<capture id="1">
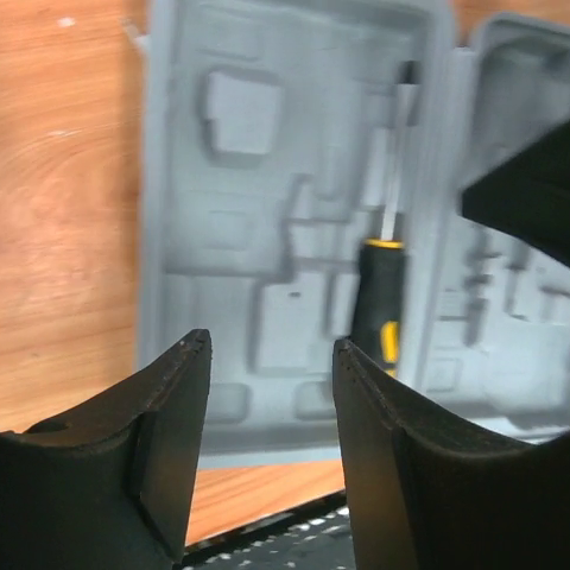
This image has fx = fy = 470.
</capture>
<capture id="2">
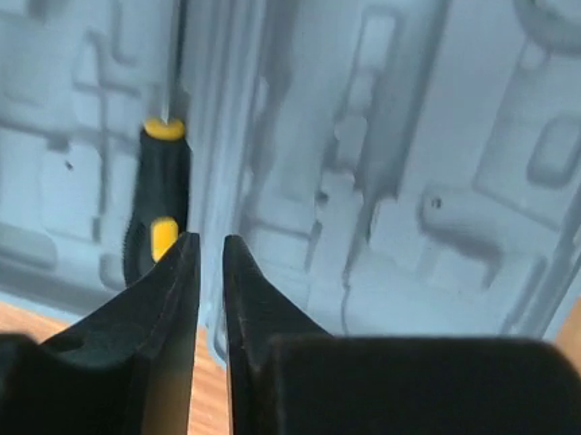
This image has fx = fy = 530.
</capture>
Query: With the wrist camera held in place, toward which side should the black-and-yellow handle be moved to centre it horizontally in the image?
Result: right
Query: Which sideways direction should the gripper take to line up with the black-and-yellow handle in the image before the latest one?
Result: right
